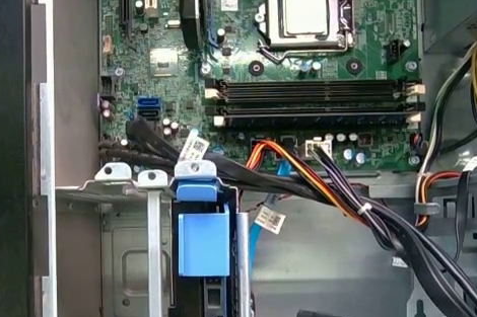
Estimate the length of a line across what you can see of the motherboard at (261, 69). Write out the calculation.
Actual size ≈ 24.4 cm
Endpoints: (100, 69), (419, 69)
Size in pixels = 419 − 100 = 319 px
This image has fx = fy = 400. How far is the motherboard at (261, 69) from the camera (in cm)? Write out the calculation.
Depth = focal length × actual size ÷ size in pixels = 400 × 24.4 ÷ 319 = 30.6 cm
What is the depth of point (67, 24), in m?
0.233
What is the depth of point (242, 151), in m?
0.303
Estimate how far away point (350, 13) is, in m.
0.304
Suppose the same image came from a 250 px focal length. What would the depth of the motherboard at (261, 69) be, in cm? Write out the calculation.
Depth = focal length × actual size ÷ size in pixels = 250 × 24.4 ÷ 319 = 19.1 cm
